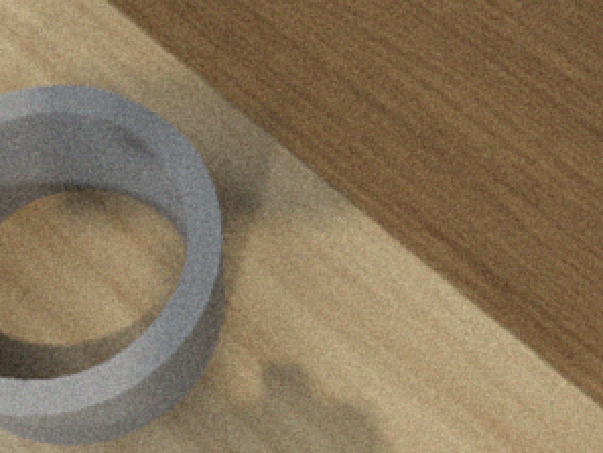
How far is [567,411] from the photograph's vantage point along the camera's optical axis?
0.779 ft

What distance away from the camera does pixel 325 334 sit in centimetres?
24.1

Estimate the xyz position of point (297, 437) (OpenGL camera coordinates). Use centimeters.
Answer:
(-0.1, -6.2, -22.8)

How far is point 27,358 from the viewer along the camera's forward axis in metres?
0.231

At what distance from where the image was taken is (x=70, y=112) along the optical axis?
212 millimetres

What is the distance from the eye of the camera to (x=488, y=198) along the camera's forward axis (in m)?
0.953

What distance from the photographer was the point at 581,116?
100.5 cm

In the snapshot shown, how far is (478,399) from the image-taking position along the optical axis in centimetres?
23.7

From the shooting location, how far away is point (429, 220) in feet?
3.071

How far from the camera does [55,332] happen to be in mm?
235
